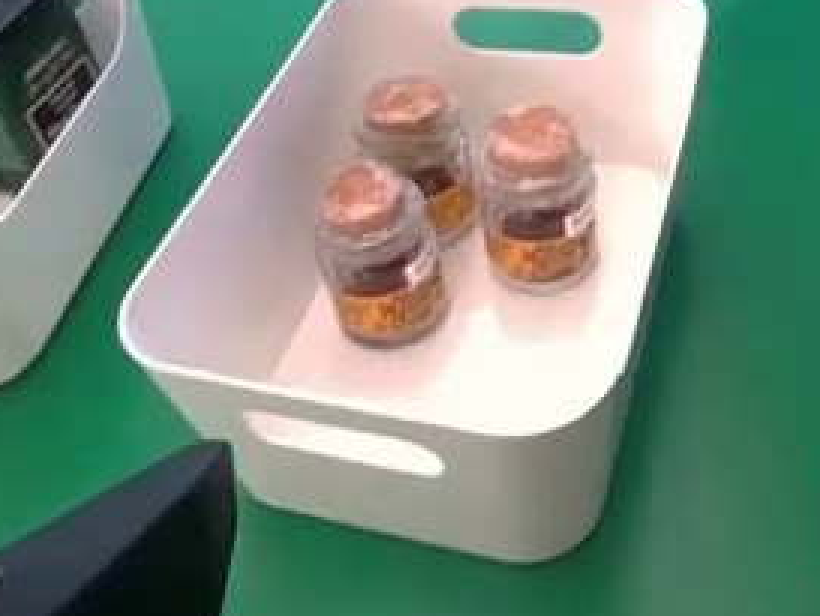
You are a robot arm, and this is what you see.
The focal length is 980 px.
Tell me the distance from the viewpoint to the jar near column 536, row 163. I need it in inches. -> Its depth is about 12.6 in.
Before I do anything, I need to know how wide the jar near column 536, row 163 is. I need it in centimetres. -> Close to 3.8 cm.
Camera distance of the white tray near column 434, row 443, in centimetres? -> Roughly 24.2 cm.
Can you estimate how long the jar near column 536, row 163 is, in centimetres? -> About 6.4 cm.
